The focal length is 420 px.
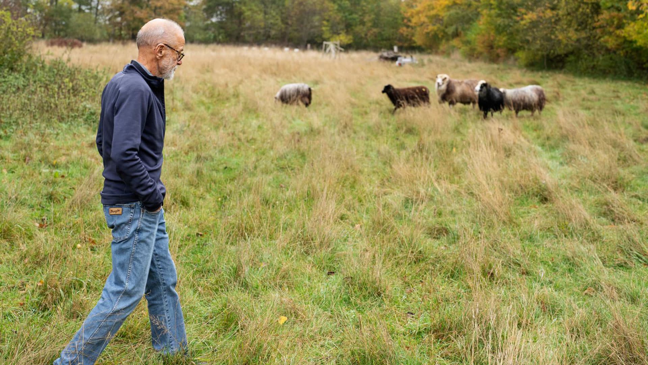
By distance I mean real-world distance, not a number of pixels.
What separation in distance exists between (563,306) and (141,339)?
317 centimetres

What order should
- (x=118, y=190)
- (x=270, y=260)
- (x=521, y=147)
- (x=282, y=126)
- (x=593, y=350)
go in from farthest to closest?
(x=282, y=126), (x=521, y=147), (x=270, y=260), (x=593, y=350), (x=118, y=190)

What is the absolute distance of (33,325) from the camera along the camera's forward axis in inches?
109

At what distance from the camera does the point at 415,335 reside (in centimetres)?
313

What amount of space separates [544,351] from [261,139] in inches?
267

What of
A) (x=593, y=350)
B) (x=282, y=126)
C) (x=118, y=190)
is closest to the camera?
(x=118, y=190)

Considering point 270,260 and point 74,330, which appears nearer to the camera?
point 74,330

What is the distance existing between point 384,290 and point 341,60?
78.4 feet

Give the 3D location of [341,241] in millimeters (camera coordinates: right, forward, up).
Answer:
(183, 4512, -635)

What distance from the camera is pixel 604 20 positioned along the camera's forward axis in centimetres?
2014

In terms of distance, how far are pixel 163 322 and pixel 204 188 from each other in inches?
139

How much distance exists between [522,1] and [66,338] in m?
30.8

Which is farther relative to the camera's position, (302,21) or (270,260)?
(302,21)

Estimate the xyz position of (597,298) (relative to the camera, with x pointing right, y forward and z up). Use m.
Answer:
(2.24, 3.45, -0.95)

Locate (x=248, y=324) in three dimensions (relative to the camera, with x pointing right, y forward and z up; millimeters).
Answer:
(-524, 2910, -984)

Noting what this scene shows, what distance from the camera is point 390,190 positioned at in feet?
19.6

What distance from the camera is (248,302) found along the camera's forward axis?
3301mm

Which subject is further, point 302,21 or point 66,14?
point 302,21

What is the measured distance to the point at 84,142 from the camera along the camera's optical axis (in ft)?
24.3

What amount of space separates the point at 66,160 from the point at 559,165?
8.11 m

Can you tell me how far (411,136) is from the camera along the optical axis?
9164 millimetres

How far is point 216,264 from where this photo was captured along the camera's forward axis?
387 centimetres

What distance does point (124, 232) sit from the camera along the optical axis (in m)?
2.18
